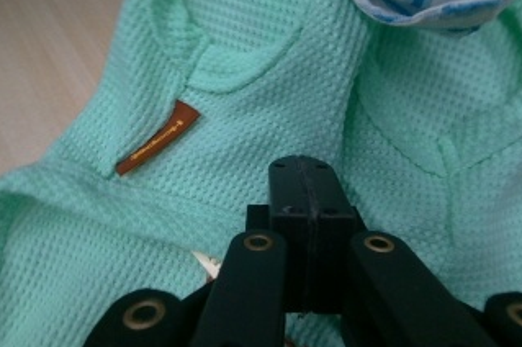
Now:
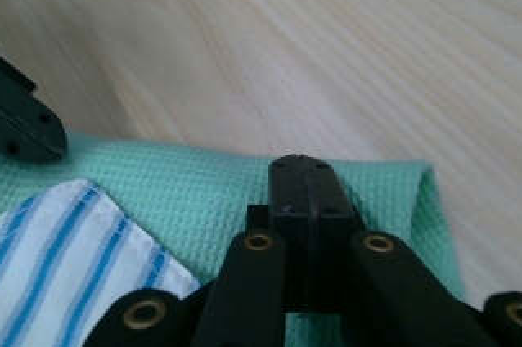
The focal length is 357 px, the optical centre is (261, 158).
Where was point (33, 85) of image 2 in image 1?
moved
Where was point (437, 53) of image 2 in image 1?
out of view
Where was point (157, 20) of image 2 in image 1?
out of view
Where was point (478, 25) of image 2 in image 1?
out of view
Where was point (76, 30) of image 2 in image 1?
out of view
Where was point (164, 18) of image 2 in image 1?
out of view
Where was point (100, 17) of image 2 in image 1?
out of view
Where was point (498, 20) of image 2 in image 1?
out of view
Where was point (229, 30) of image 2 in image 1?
out of view
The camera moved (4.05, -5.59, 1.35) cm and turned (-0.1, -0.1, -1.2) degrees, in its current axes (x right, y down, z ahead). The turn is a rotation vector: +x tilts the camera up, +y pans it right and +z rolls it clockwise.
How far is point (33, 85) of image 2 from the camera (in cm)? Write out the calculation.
Same point in image 1: it moved, so can't triangulate
Depth by eye ≈ 11.5 cm
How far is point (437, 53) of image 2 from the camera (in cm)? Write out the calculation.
Same point in image 1: out of view, so can't triangulate
Depth by eye ≈ 14.4 cm
